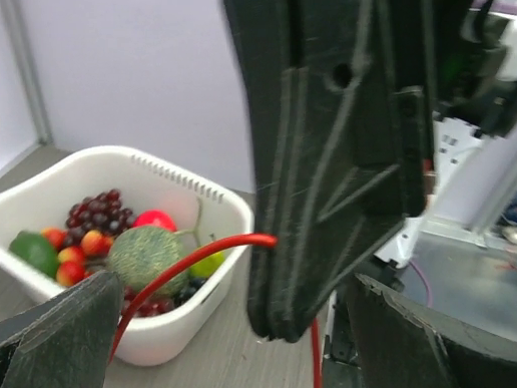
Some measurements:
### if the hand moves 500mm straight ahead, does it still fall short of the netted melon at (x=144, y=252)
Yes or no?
No

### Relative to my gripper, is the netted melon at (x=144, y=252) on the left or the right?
left

